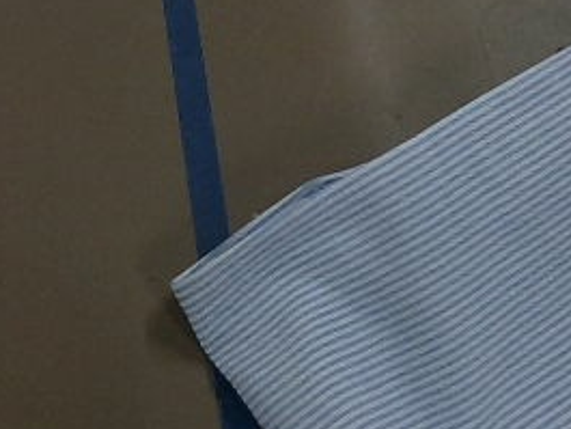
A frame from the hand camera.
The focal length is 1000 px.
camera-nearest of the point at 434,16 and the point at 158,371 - The point at 158,371.
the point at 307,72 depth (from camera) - 31.3 cm.
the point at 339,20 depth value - 32.0 cm.
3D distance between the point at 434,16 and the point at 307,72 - 4.7 cm.
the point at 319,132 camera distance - 30.7 cm.
